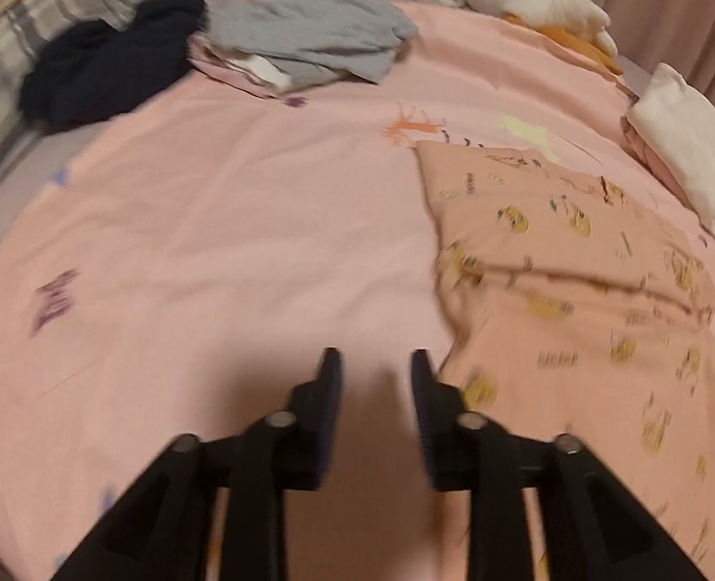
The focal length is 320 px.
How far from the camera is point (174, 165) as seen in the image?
22.9 centimetres

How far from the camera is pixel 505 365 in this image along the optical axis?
0.530ft

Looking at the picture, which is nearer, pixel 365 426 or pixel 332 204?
pixel 365 426

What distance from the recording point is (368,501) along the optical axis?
12.6 cm

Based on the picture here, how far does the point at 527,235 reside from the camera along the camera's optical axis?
20.5 cm

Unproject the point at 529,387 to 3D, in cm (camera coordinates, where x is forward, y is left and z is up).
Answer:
(15.5, -9.5, -5.6)

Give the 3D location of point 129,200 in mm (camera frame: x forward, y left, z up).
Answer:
(206, 187, 70)

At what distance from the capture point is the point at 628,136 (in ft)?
1.099

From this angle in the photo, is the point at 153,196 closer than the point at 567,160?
Yes

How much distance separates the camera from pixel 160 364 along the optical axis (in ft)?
0.489

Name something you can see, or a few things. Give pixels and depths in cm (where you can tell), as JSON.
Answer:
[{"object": "pink bedsheet", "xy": [231, 228], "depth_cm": 19.9}, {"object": "pink garment", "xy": [578, 271], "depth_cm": 19.1}, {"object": "navy garment", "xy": [110, 65]}, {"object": "plaid blanket", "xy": [63, 2]}]

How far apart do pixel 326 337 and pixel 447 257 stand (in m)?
0.090

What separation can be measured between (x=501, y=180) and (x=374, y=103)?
0.157 metres

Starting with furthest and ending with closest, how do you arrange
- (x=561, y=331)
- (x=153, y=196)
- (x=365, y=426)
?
(x=153, y=196), (x=561, y=331), (x=365, y=426)

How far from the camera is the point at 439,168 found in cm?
24.7

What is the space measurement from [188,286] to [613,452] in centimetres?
28.2

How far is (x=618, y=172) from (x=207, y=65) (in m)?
0.560

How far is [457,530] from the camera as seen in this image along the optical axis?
11.8 cm
